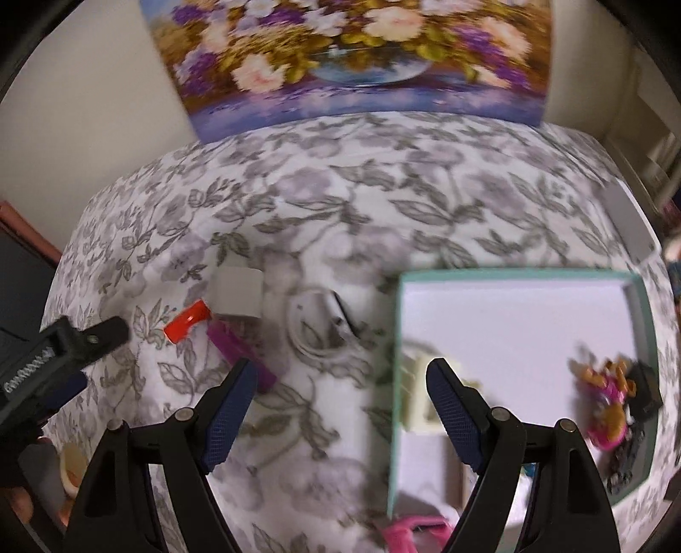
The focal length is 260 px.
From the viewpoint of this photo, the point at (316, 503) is 15.2 centimetres away.
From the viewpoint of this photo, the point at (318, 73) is 26.7 centimetres away.
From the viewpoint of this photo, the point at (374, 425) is 17.1 centimetres away.
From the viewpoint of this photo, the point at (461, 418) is 7.4 centimetres away.
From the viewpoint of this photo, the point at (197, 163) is 34.5 centimetres away.
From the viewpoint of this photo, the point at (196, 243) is 26.3 centimetres away.
